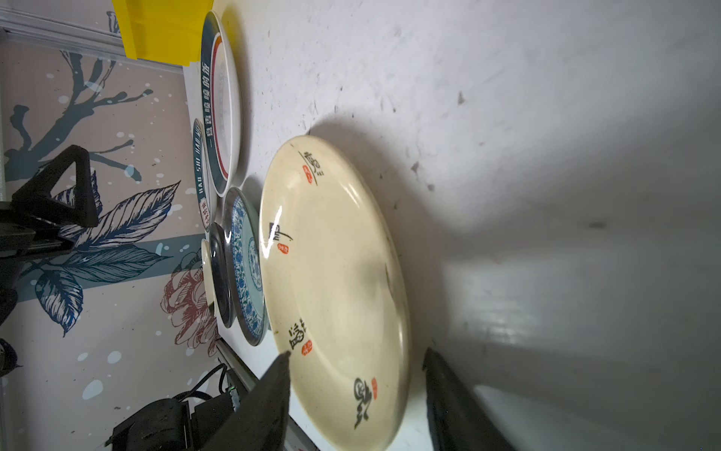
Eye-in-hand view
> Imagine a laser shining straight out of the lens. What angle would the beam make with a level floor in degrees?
37°
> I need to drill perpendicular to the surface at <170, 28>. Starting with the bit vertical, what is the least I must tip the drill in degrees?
85°
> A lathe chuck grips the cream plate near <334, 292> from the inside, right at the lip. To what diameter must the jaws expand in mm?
135 mm
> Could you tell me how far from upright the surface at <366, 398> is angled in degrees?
66°
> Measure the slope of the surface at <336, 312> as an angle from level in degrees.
1°
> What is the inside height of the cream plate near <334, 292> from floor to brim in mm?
14 mm
